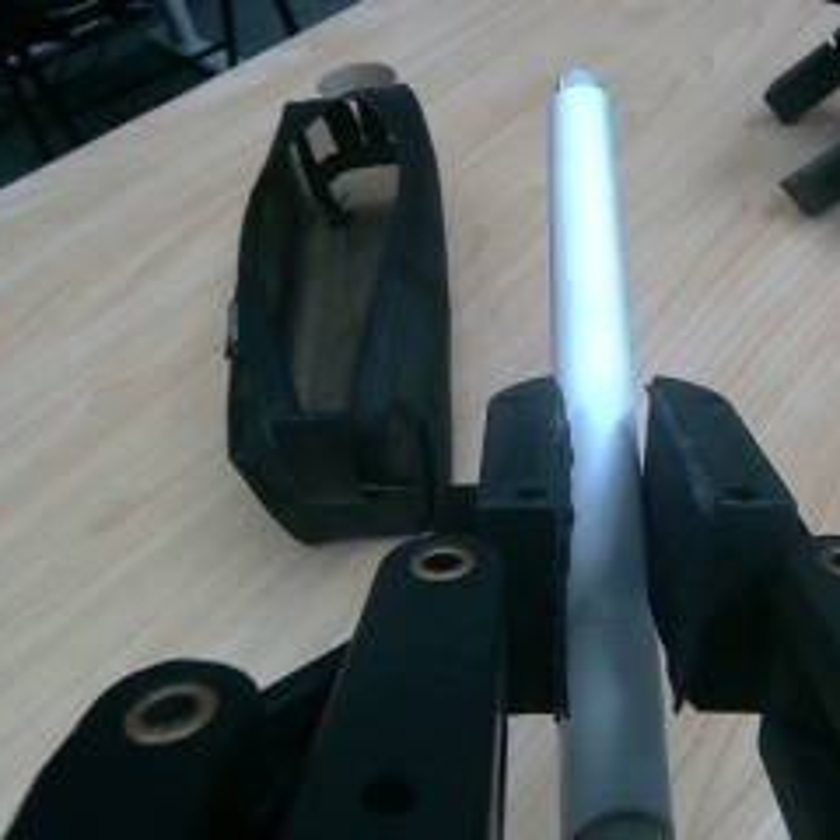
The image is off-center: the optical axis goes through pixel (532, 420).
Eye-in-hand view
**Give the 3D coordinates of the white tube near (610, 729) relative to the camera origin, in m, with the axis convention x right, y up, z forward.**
(0.009, -0.035, 0.086)

